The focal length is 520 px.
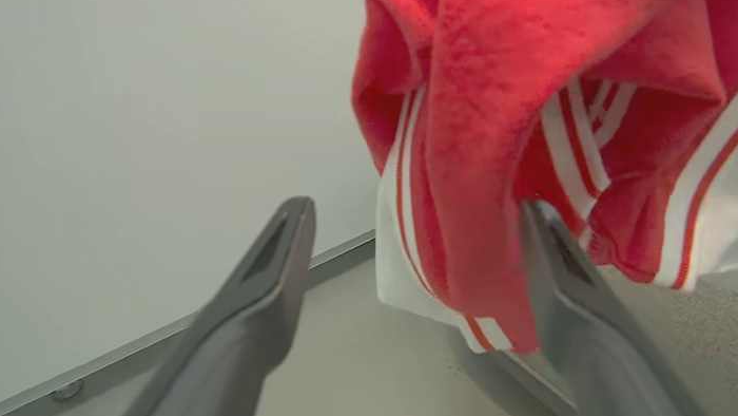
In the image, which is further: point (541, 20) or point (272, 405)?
point (272, 405)

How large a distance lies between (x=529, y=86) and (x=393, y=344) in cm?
65.8

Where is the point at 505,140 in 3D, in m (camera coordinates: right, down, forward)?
(0.029, -0.014, 0.108)

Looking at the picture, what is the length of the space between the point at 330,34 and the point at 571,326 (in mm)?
604

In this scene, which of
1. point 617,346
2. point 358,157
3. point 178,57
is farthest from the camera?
point 358,157

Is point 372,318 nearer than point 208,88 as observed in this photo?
No

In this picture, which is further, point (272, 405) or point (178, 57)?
point (272, 405)

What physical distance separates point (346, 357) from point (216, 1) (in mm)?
471

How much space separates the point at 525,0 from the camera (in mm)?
102

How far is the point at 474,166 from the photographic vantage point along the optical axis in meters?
0.113

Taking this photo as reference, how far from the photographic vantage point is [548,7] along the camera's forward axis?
0.101m

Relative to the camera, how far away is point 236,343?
0.261 feet

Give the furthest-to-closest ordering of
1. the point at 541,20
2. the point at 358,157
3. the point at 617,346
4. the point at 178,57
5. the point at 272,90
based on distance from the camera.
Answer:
the point at 358,157
the point at 272,90
the point at 178,57
the point at 541,20
the point at 617,346

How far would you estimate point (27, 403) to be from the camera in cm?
60.9

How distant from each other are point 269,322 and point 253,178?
0.589 meters

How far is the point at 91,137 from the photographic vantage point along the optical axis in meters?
0.524

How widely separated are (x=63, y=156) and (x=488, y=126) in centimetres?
52.2

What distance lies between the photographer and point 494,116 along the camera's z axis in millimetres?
107

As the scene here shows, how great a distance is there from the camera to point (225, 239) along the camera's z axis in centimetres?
67.2

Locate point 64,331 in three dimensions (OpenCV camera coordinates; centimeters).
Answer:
(-34.0, 13.8, 59.6)

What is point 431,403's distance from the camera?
64.5cm

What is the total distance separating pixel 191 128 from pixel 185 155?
0.108ft

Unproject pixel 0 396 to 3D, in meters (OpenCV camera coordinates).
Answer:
(-0.405, 0.207, 0.583)
